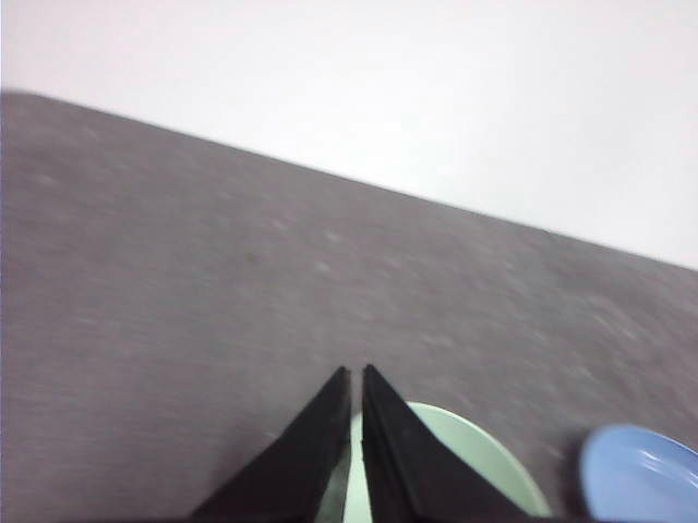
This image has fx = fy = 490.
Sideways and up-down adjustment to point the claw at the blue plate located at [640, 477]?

right 240 millimetres; down 249 millimetres

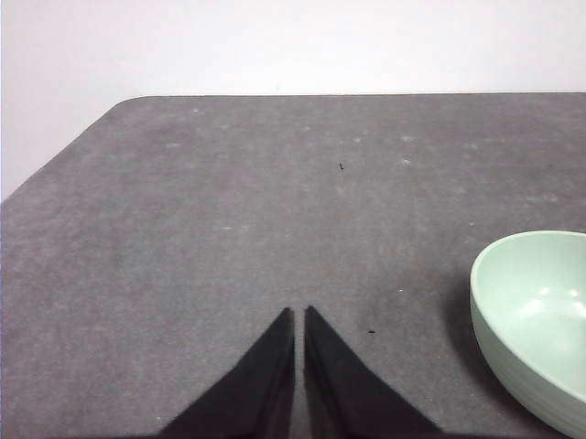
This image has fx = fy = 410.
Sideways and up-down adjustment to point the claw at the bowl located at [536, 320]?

right 151 millimetres; down 84 millimetres

